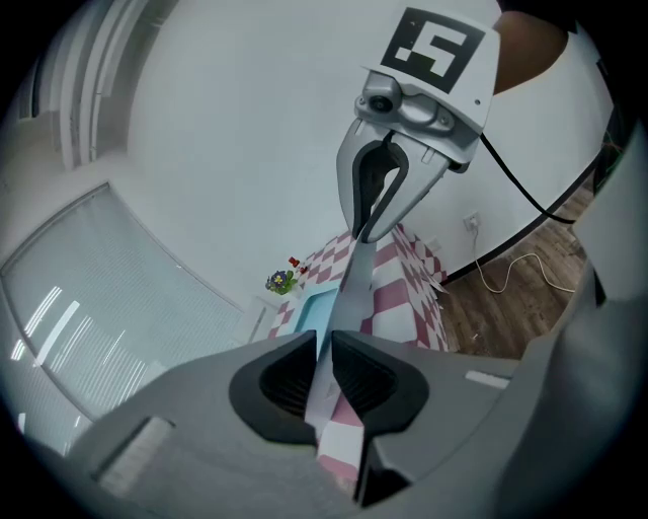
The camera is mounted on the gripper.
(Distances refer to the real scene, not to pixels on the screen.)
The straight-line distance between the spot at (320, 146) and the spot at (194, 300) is 109.5 centimeters.
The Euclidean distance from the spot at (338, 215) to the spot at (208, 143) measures 78.0 centimeters.
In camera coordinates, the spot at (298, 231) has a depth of 81.6 centimeters.
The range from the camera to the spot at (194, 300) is 77.2 centimeters.
